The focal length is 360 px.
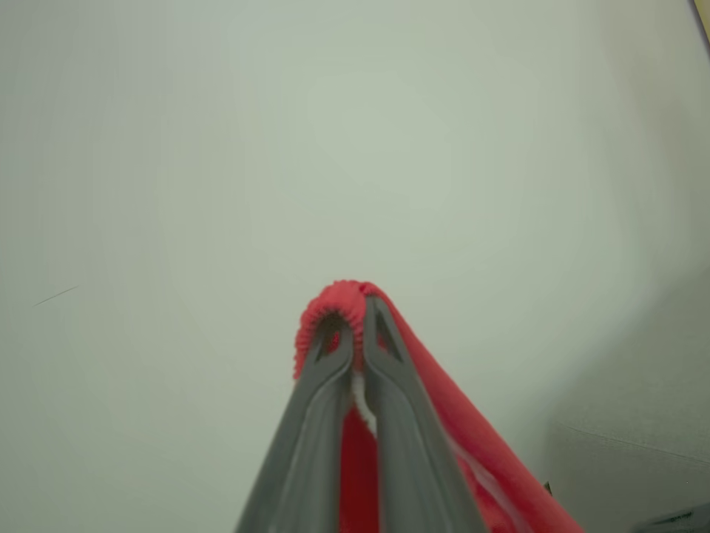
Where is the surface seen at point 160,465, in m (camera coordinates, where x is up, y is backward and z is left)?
(-0.336, -0.589, 0.329)

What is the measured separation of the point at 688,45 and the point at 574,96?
63.8cm

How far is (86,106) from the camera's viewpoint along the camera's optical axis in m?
0.614

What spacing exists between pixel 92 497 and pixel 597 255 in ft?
3.965

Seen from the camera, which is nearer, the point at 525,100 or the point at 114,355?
the point at 114,355

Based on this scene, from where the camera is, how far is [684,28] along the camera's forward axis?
3.785ft

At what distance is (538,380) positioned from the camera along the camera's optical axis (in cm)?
84.3

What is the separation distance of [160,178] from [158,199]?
0.038m

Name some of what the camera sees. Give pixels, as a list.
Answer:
- red garment [466,458]

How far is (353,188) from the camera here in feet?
2.454

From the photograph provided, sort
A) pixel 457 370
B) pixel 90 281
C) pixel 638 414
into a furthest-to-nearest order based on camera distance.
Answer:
pixel 457 370, pixel 90 281, pixel 638 414

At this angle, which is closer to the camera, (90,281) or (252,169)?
(90,281)

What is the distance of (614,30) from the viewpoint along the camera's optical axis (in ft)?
3.409

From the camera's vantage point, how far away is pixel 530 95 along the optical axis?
2.992 feet

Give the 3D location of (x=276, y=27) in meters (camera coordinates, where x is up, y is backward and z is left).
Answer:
(0.476, -0.730, 0.157)

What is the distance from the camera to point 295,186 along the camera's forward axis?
2.336 ft

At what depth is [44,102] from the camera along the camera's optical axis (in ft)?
1.950

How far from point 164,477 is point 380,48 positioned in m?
0.941
